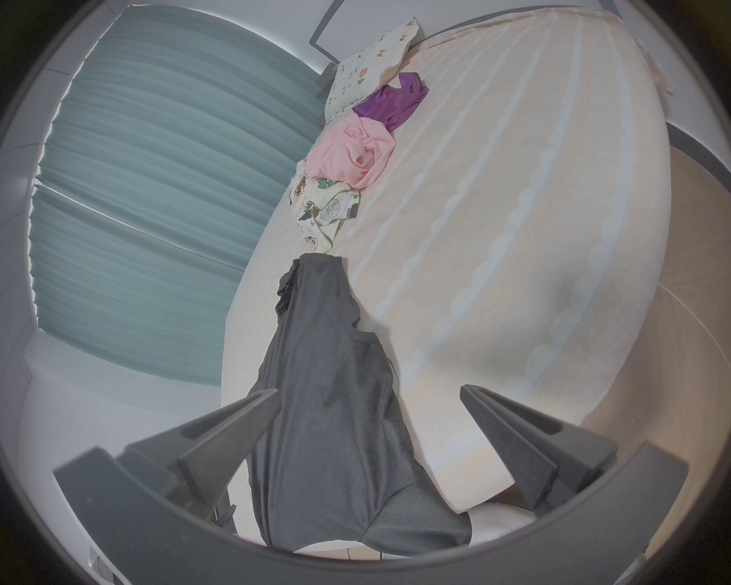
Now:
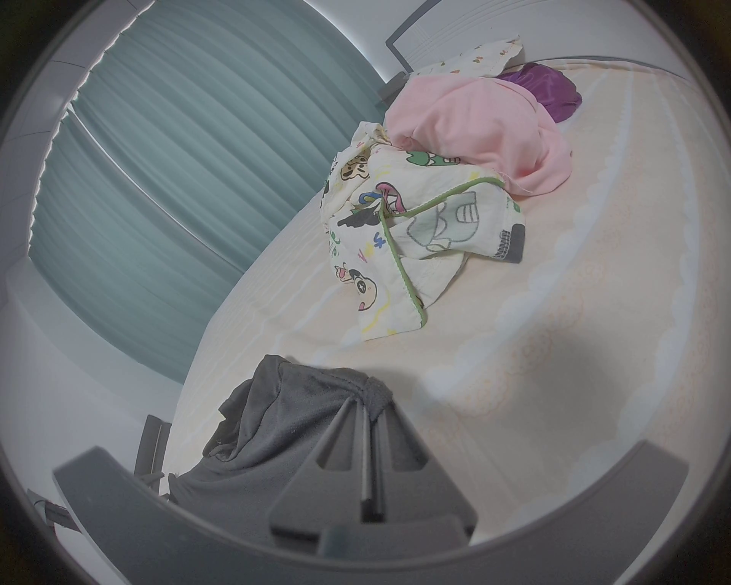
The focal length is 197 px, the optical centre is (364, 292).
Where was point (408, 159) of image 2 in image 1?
[318, 186]
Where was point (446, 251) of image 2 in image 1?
[333, 220]
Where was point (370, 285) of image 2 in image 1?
[315, 240]
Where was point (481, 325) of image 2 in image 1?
[343, 240]
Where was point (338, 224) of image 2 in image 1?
[299, 220]
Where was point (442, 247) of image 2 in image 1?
[331, 220]
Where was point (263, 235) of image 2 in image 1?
[249, 234]
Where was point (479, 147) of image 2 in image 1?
[338, 177]
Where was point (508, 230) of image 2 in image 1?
[350, 207]
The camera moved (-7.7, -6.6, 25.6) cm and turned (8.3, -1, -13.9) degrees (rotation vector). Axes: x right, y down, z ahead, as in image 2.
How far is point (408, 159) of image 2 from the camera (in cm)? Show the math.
Match in image 1: (318, 186)
Lens distortion: too large to triangulate
Depth: about 14.5 cm
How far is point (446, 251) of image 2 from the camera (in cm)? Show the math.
Match in image 1: (333, 220)
Lens distortion: small
Corrected for the turn = (333, 220) rotated by (-8.3, 1, 13.9) degrees = (352, 246)
Disparity in x = 352 - 446 = -94 px
Pixels from centre = 352 - 364 = -12 px
Depth = (focal length * move right - pixels from centre * move ahead) / disparity = (197 * (-7.7) - (-12) * 25.6) / (-94) = (-1516.9 - (-307.2)) / (-94) = -1209.7 / (-94) = 12.9 cm
